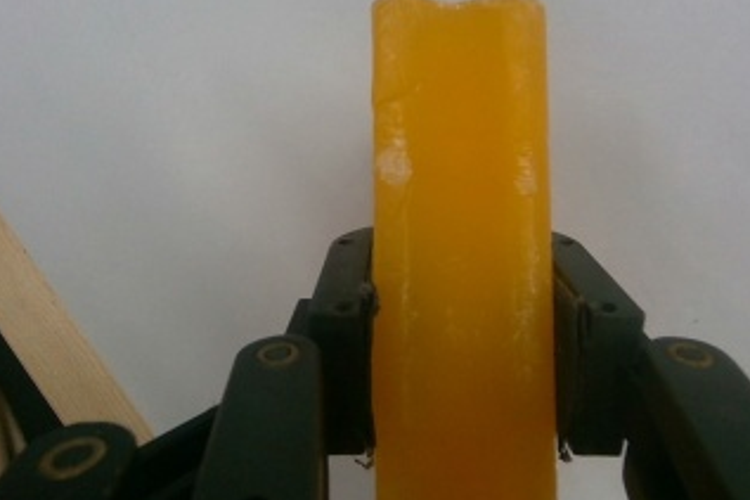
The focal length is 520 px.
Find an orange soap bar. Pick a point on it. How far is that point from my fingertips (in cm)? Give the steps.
Where the fingertips would meet: pixel (448, 281), depth ≈ 11.2 cm
Orange soap bar: pixel (462, 377), depth ≈ 8.1 cm
Forward = object depth - fingertip depth = 8.1 - 11.2 = -3.1 cm
Right of the fingertips ≈ 0.0 cm
Down from the fingertips ≈ 1.3 cm
Straight-line distance = √(forward² + right² + down²) = √((-3.1)² + 0.0² + 1.3²) = 3.4 cm
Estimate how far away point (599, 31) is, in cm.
17.4
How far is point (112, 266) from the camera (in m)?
0.169
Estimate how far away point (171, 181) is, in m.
0.171
